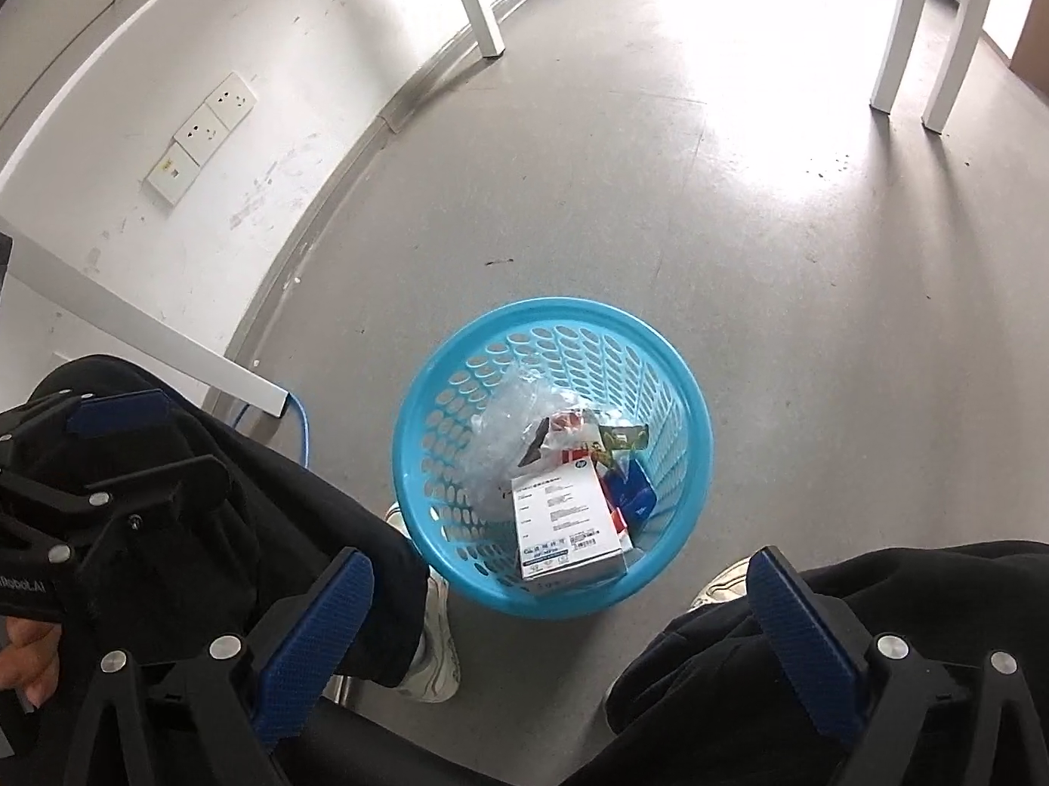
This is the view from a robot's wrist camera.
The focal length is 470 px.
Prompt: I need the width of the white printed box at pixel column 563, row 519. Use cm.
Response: 7 centimeters

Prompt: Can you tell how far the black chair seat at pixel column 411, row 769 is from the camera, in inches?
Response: 7 inches

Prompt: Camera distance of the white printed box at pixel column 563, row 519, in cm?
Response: 34 centimeters

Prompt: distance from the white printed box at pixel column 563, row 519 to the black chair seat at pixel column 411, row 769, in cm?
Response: 21 centimeters

